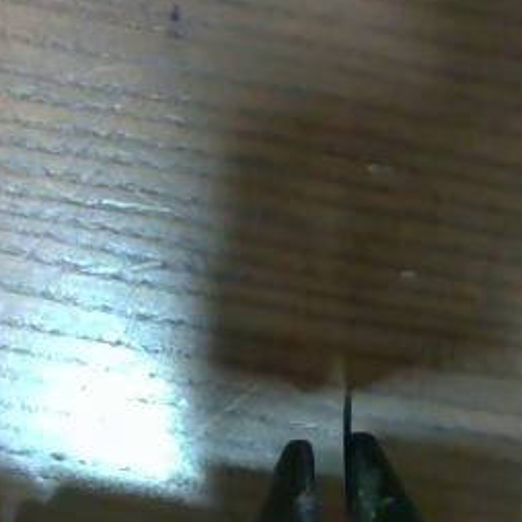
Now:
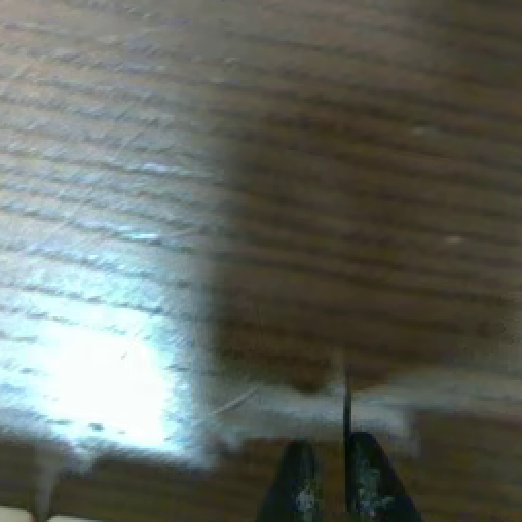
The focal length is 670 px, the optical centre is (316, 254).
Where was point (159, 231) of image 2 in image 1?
[118, 265]
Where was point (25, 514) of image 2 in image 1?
out of view
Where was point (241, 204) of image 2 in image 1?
[200, 239]
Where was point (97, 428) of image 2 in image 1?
[58, 458]
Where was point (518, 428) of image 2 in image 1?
[474, 458]
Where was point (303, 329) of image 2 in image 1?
[261, 362]
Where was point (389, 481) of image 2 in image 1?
on the gripper
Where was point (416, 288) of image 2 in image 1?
[372, 322]
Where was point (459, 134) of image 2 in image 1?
[413, 171]
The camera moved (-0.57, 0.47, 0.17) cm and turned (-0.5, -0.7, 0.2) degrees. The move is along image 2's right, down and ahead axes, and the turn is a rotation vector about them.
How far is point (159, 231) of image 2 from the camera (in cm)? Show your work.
Match in image 1: (118, 265)
Lens distortion: small
Corrected for the turn = (118, 265) rotated by (0.5, 0.7, -0.2) degrees = (127, 260)
Disparity in x = 127 - 159 = -32 px
Pixels from centre = 127 - 316 = -189 px
Depth = (focal length × move right - pixels from centre × move ahead) / disparity = (670 × (-0.57) - (-189) × 0.17) / (-32) = (-381.9 - (-32.13)) / (-32) = -349.77 / (-32) = 10.9 cm
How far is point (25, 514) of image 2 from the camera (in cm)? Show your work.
Match in image 1: out of view, so can't triangulate
Depth by eye ≈ 11.4 cm
